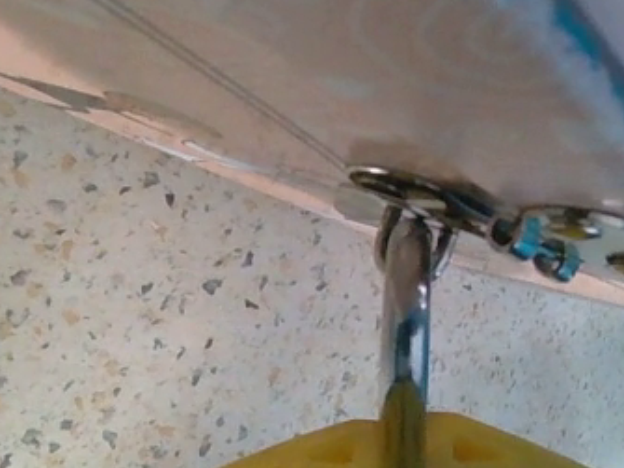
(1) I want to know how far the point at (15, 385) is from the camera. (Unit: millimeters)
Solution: 123
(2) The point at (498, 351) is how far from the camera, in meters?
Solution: 0.240
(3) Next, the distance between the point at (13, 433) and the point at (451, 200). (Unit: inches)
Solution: 3.4
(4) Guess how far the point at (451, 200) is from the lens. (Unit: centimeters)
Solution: 7.7
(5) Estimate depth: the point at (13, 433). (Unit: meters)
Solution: 0.125
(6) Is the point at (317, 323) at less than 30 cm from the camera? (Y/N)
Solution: Y
